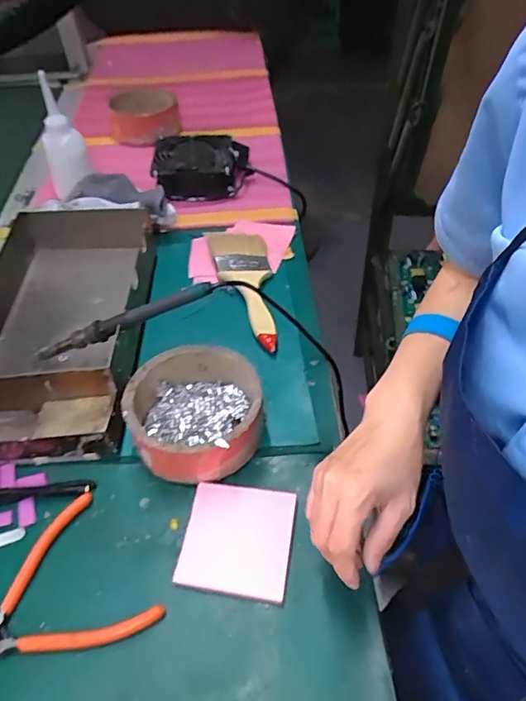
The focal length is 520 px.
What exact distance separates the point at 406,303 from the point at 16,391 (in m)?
0.783

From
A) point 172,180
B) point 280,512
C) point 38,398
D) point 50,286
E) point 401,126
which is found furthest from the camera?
point 401,126

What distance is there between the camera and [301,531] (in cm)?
42.5

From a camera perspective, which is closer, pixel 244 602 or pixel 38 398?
pixel 244 602

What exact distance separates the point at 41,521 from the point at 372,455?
290 millimetres

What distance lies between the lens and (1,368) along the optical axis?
1.763ft

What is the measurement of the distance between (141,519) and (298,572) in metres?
0.141

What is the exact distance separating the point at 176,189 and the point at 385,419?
528mm

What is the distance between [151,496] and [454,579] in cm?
25.3

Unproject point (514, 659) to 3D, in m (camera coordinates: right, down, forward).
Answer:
(0.162, 0.199, 0.336)

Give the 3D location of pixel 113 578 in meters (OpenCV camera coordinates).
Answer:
(-0.119, 0.181, 0.415)

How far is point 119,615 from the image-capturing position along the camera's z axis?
392 millimetres

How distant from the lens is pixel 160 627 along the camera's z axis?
38.8 centimetres

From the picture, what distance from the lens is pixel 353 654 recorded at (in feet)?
1.205

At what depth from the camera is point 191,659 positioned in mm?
371

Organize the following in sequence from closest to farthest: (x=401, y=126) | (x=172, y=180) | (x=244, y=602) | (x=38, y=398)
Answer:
(x=244, y=602)
(x=38, y=398)
(x=172, y=180)
(x=401, y=126)

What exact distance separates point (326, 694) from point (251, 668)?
0.175 feet

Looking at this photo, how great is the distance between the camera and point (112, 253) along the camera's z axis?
679mm

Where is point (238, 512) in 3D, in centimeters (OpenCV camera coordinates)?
(-2.1, 13.7, 43.9)

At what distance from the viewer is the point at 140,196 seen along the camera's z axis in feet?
2.275

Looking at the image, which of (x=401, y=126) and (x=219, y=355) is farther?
(x=401, y=126)

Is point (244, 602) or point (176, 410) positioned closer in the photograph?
point (244, 602)

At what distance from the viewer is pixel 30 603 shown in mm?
395
